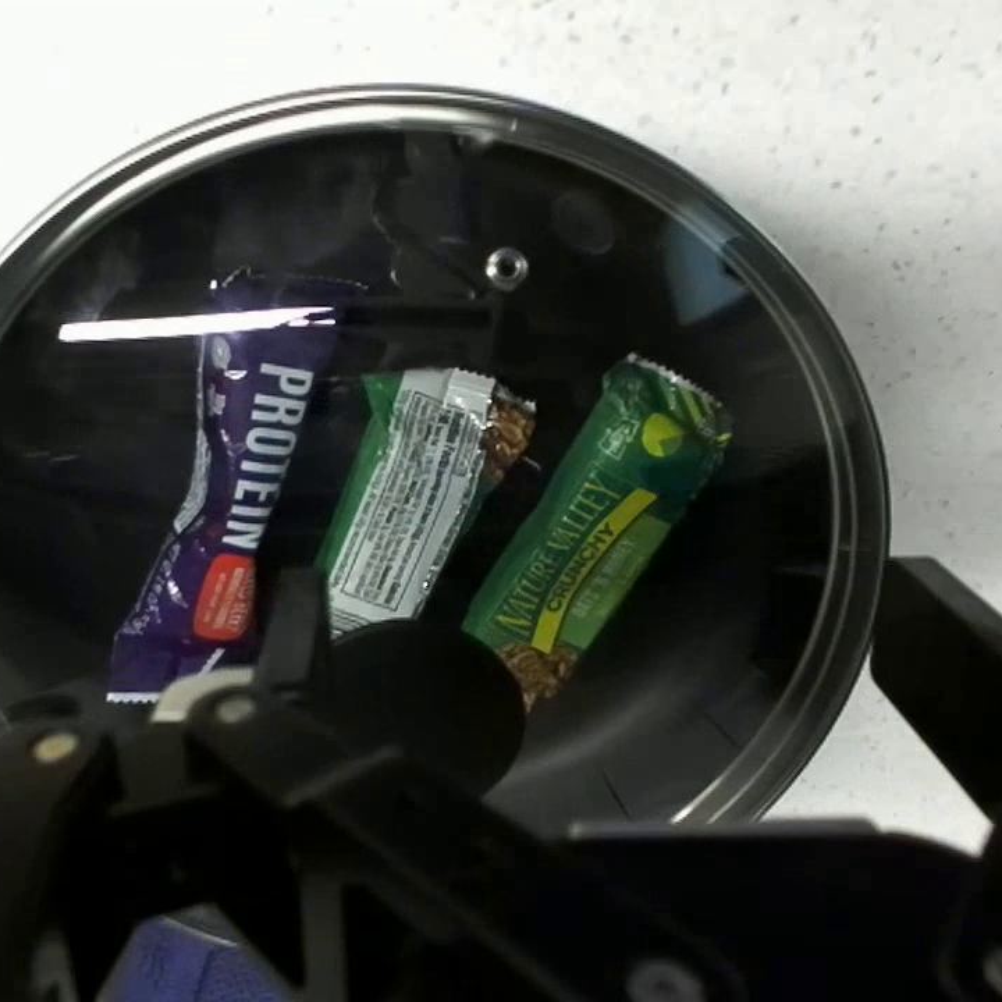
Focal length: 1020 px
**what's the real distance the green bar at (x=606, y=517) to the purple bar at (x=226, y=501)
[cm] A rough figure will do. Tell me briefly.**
Going straight from the green bar at (x=606, y=517) to the purple bar at (x=226, y=501) covers 12 centimetres.

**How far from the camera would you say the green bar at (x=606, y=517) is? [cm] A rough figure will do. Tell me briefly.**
Relative to the camera, the green bar at (x=606, y=517) sits at a depth of 32 centimetres.

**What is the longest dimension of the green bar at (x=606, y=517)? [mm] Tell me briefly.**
The real-world length of the green bar at (x=606, y=517) comes to approximately 104 millimetres.

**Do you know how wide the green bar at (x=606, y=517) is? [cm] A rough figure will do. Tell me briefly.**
The breadth of the green bar at (x=606, y=517) is about 4 centimetres.

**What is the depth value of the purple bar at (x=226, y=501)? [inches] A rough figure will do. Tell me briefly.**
The purple bar at (x=226, y=501) has a depth from the camera of 12 inches.

